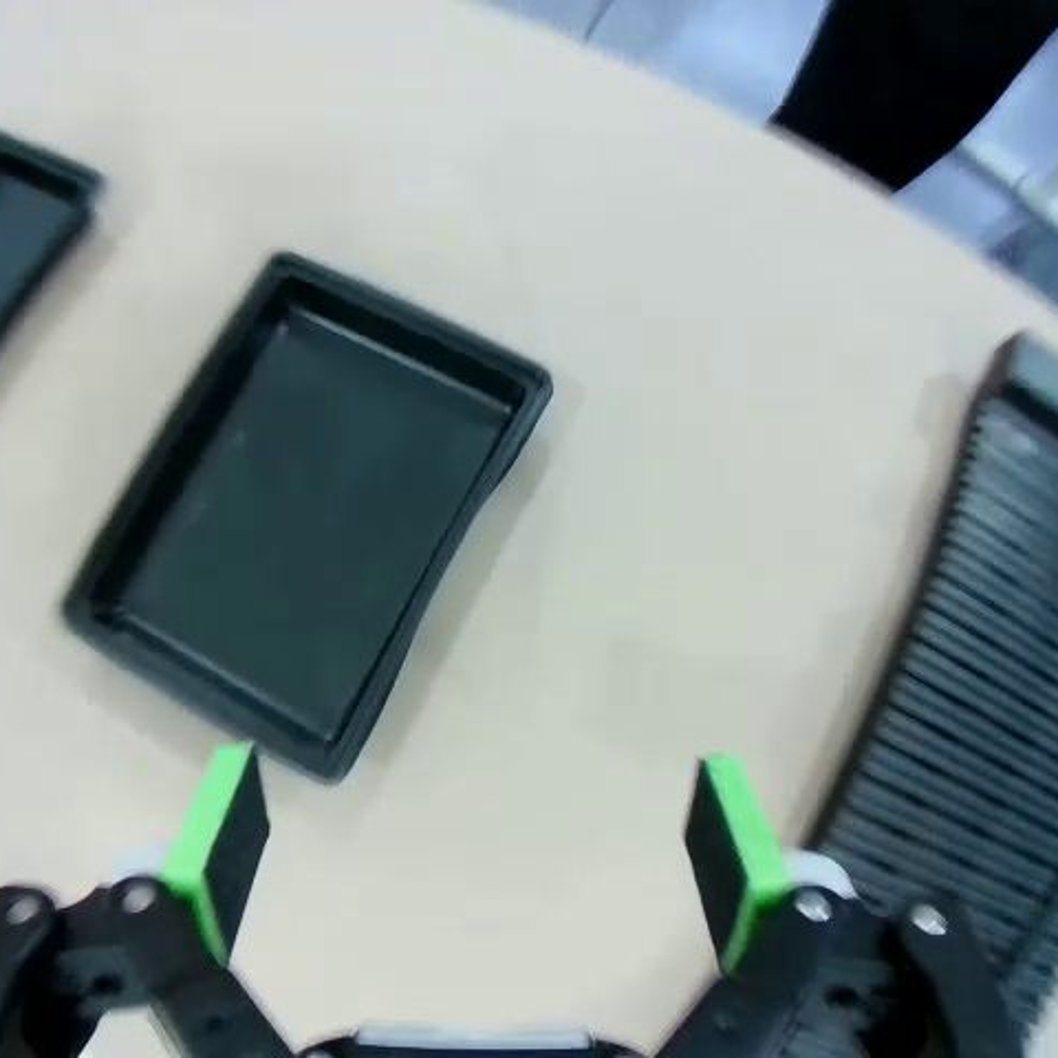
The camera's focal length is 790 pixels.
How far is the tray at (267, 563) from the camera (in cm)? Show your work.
Actual span: about 18.7 cm
Edge pixels: (195, 706), (409, 306)
Span in pixels = sqrt((409 - 195)^2 + (706 - 306)^2) = 454 px
Depth = focal length * actual span / span in pixels = 790 * 18.7 / 454 = 32.5 cm
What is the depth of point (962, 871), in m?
0.287
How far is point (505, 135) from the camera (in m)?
0.370
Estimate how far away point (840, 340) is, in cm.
35.0
